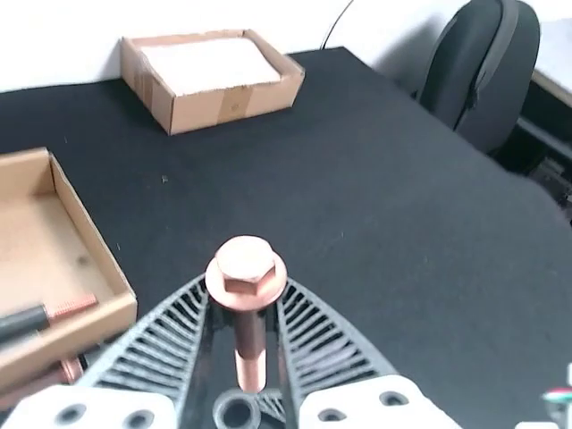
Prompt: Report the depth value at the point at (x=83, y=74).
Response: About 17.7 inches

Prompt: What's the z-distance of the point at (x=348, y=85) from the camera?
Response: About 26.3 inches

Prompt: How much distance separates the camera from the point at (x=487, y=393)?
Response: About 14.2 inches

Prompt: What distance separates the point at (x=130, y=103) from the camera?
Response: About 17.7 inches

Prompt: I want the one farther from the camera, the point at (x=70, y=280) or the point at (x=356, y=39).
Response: The point at (x=356, y=39)

